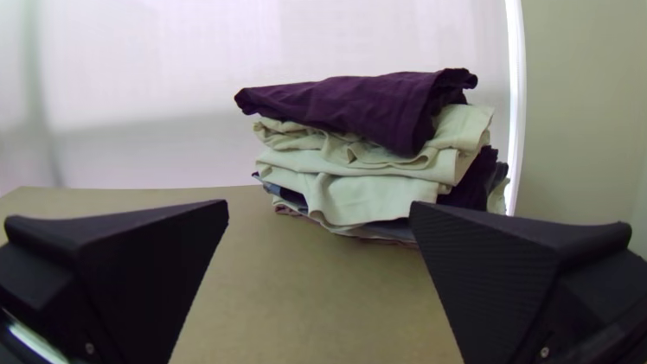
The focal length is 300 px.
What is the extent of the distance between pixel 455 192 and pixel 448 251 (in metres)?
0.214

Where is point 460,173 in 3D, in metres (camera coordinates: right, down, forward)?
(0.131, -0.005, 0.263)

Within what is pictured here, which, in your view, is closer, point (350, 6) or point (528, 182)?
point (350, 6)

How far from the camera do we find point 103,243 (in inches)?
1.82

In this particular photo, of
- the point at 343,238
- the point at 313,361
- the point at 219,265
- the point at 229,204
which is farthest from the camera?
the point at 229,204

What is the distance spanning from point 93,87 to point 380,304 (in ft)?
2.633

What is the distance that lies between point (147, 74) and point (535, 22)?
93.2 centimetres

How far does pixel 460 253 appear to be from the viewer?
76 mm

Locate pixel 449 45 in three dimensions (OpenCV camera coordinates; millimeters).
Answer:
(291, -301, 580)

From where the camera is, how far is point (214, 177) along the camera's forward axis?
0.669 metres

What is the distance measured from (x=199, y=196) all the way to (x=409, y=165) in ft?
1.346

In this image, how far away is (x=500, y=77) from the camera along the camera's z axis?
61.4 centimetres

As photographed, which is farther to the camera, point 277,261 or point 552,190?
point 552,190

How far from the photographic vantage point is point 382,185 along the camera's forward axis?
0.292m

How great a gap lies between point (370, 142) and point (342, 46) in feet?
1.208

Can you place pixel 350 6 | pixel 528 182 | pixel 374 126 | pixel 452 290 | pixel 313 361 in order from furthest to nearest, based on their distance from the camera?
pixel 528 182 → pixel 350 6 → pixel 374 126 → pixel 313 361 → pixel 452 290

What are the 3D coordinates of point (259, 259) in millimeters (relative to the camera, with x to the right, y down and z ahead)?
(-75, 94, 341)

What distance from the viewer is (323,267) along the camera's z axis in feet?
1.053

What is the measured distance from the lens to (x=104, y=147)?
636 mm

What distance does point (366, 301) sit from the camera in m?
0.265

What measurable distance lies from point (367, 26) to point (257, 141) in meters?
0.348

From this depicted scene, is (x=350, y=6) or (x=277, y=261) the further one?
(x=350, y=6)

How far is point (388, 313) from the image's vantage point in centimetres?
24.6
